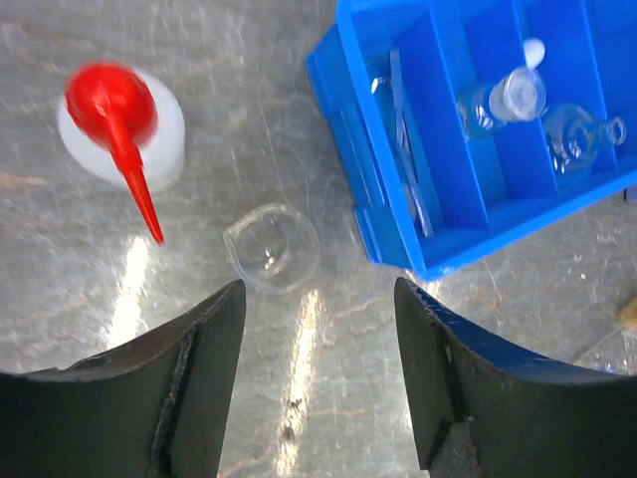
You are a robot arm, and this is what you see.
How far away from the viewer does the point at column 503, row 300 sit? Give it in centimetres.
Maybe 40.8 centimetres.
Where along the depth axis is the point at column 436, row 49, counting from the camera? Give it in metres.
The depth is 0.300 metres.
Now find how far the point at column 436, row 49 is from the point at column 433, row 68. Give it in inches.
Estimated: 0.6 inches.
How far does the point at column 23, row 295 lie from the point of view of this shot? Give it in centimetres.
About 26.6 centimetres.
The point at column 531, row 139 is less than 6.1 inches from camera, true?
no
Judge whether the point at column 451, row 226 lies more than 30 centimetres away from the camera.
yes
